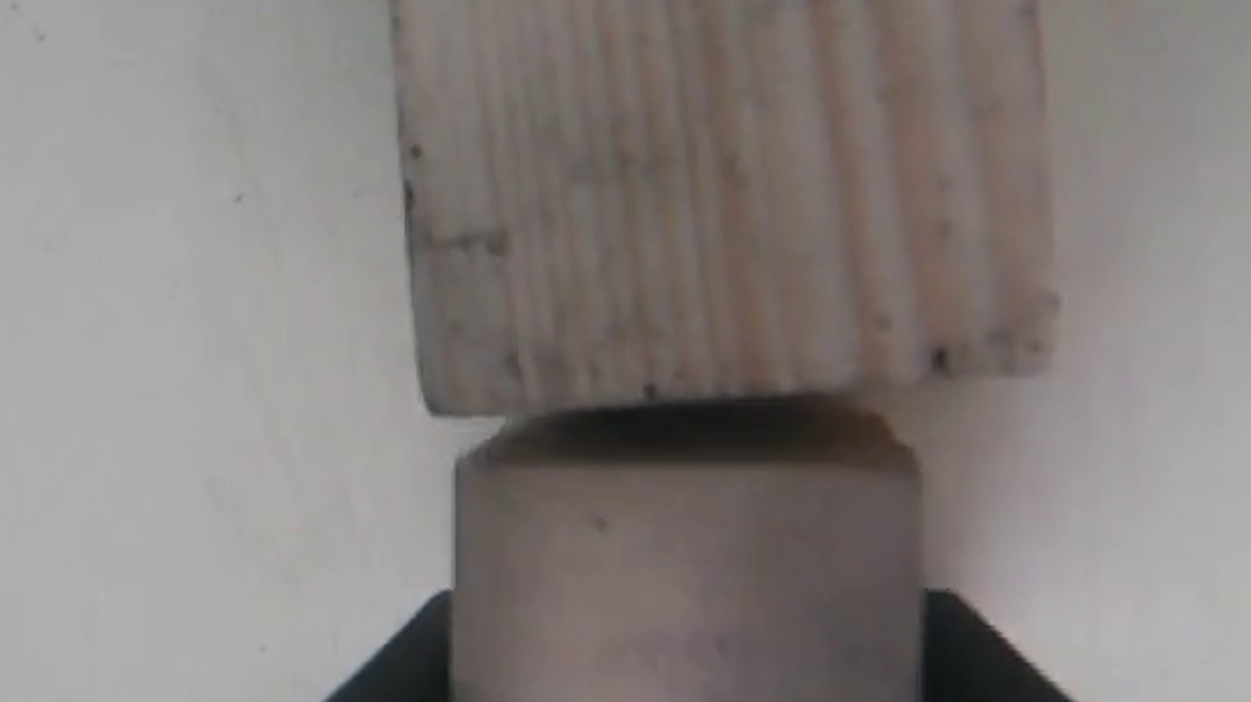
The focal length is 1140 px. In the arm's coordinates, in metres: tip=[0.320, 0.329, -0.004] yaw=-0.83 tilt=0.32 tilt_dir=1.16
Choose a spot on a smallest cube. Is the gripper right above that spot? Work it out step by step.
Smallest cube: at (684, 668)
Where the gripper would land: (686, 661)
Offset right in the picture: about 0.002 m
Offset up in the picture: about 0.009 m
Picture right, in the arm's axes = (cos(yaw), sin(yaw)) = (cos(-0.83), sin(-0.83)) = (0.675, -0.738)
Picture up, in the arm's axes = (-sin(yaw), cos(yaw)) = (0.738, 0.675)
Move = offset right * picture right + offset up * picture up = 0.002 * (0.675, -0.738) + 0.009 * (0.738, 0.675) = (0.008, 0.005) m
New position = tip + move = (0.320, 0.329) + (0.008, 0.005) = (0.328, 0.334) m
Length of the move = sqrt(0.008^2 + 0.005^2) = 0.009 m
Lined up (within 0.02 m)? 0.009 < 0.02, so yes
